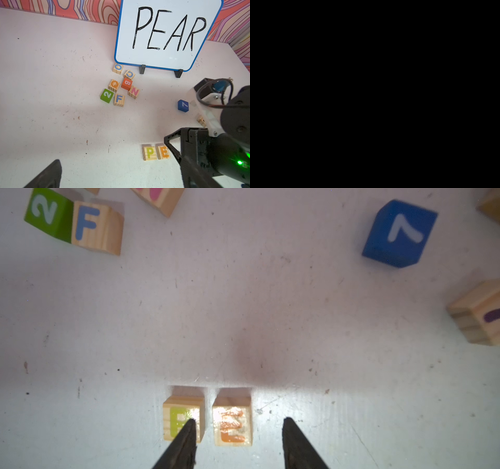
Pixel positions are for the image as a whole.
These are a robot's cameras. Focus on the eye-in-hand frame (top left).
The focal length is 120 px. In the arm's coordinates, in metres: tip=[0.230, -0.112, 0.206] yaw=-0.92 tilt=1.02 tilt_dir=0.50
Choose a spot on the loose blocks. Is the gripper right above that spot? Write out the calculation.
Loose blocks: at (127, 83)
Where the gripper would land: (96, 170)
Error right in the picture ≈ 0.078 m
Error up in the picture ≈ 0.227 m
Picture right, in the arm's axes = (cos(yaw), sin(yaw)) = (cos(-0.92), sin(-0.92)) = (0.606, -0.796)
Picture up, in the arm's axes = (-sin(yaw), cos(yaw)) = (0.796, 0.606)
Move = error right * picture right + error up * picture up = 0.078 * (0.606, -0.796) + 0.227 * (0.796, 0.606) = (0.228, 0.075) m
New position = tip + move = (0.230, -0.112) + (0.228, 0.075) = (0.458, -0.037) m
Length of the move = sqrt(0.228^2 + 0.075^2) = 0.240 m
Lined up (within 0.02 m)? 0.240 >= 0.02, so no
